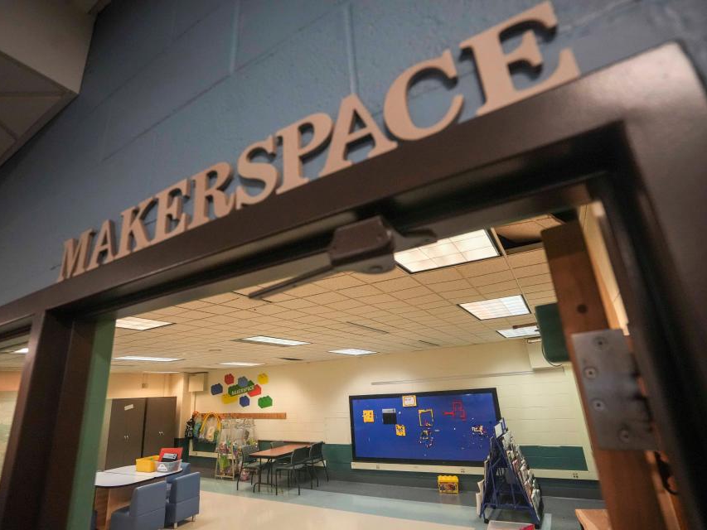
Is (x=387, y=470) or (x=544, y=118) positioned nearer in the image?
(x=544, y=118)

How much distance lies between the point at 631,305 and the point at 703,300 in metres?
0.09

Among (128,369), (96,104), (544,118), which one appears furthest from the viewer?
(128,369)

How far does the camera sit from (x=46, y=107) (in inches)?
64.3

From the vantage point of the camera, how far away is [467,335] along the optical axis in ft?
23.7

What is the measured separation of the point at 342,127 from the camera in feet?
2.43

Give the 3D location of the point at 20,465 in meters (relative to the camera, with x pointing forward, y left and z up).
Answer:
(0.98, 0.91, -0.55)

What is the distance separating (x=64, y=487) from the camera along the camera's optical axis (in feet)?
3.46

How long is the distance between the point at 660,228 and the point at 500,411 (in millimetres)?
8485

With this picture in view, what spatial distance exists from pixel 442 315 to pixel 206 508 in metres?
5.63

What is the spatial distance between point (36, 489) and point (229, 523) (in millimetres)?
6020

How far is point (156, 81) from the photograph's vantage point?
128cm

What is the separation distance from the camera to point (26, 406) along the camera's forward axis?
104 cm

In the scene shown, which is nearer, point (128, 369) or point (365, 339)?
point (365, 339)

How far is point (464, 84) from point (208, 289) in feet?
2.50

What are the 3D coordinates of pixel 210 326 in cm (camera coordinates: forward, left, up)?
(493, 192, -83)

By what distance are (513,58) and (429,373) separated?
8735 millimetres

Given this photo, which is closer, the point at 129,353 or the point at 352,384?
the point at 129,353

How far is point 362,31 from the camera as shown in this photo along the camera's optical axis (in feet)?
2.66

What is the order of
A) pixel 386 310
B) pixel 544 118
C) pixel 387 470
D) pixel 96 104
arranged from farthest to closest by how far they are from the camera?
pixel 387 470 → pixel 386 310 → pixel 96 104 → pixel 544 118

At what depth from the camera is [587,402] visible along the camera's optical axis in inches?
20.8

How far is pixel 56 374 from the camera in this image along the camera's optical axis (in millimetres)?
1123

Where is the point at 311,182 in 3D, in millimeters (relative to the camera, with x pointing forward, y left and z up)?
(734, 85, 162)
